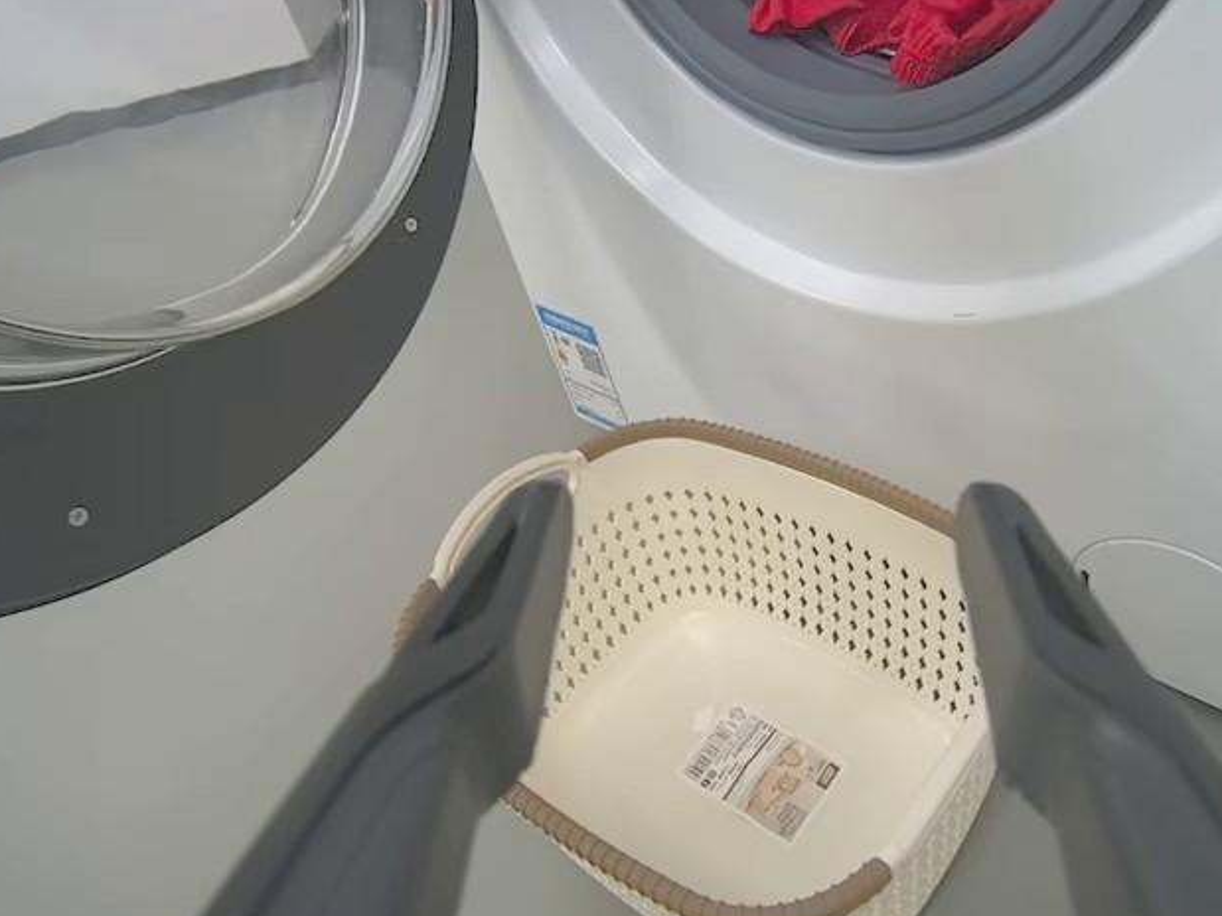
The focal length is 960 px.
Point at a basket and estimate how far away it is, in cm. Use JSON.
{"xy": [763, 766], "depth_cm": 51.1}
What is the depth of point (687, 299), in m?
0.559
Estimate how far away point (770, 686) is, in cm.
55.2
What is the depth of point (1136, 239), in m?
0.363
